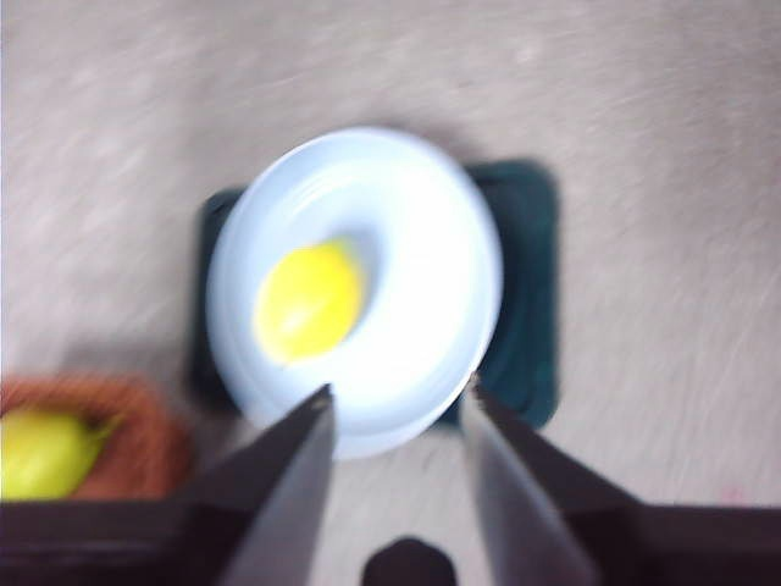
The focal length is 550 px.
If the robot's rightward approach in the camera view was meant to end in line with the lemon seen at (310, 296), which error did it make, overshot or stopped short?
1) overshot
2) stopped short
1) overshot
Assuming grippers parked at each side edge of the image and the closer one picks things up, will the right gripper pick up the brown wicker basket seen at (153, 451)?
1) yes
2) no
2) no
